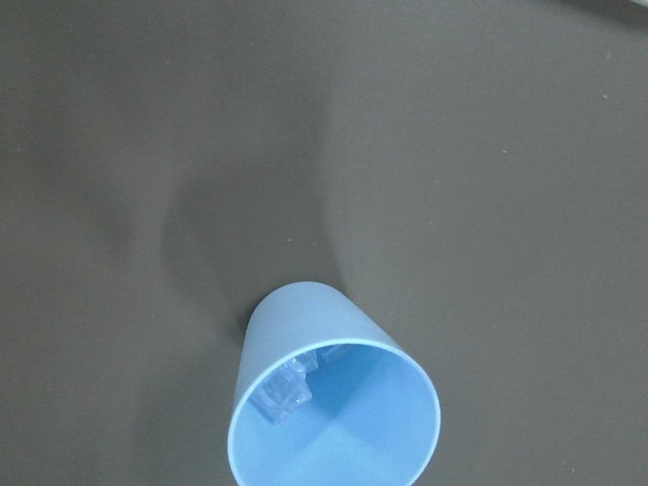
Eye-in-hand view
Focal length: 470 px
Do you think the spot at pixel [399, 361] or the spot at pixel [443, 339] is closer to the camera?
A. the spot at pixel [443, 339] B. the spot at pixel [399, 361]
B.
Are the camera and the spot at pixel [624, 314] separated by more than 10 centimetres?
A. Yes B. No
A.
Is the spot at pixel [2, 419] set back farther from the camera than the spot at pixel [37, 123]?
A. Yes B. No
A.
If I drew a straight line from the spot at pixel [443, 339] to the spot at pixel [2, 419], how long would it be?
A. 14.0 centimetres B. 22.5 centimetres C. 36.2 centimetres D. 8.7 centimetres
B.
